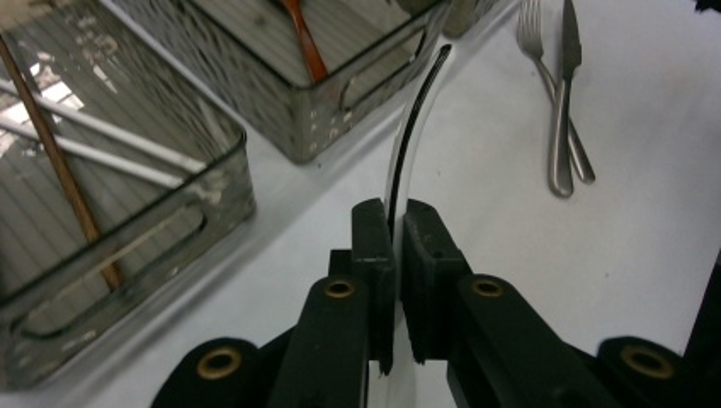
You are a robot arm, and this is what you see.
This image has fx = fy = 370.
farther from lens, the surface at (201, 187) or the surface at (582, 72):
The surface at (582, 72)
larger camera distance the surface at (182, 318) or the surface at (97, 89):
The surface at (97, 89)
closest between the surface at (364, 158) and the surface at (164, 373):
The surface at (164, 373)
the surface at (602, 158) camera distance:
29.9 centimeters
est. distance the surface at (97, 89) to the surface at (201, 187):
16.3 centimeters
